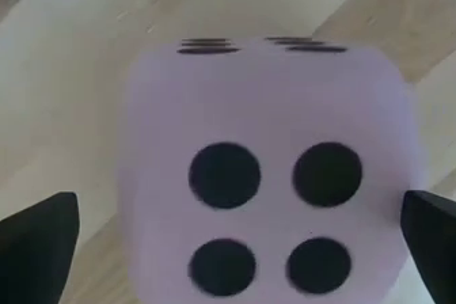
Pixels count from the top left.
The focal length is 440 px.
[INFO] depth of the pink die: 4.1 inches
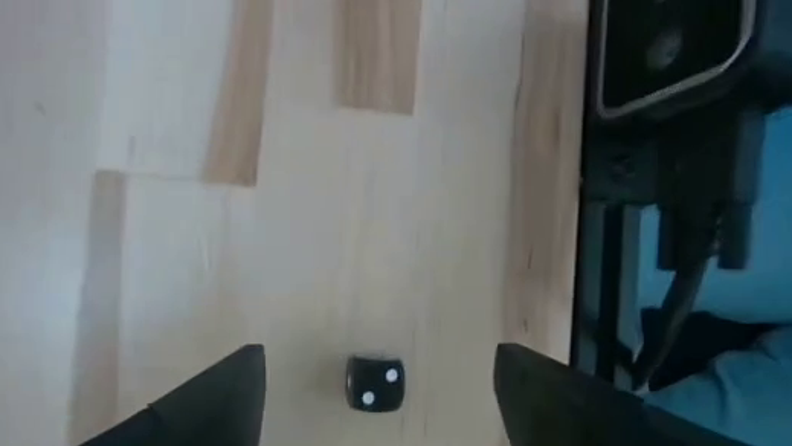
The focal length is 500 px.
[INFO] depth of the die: 5.3 inches
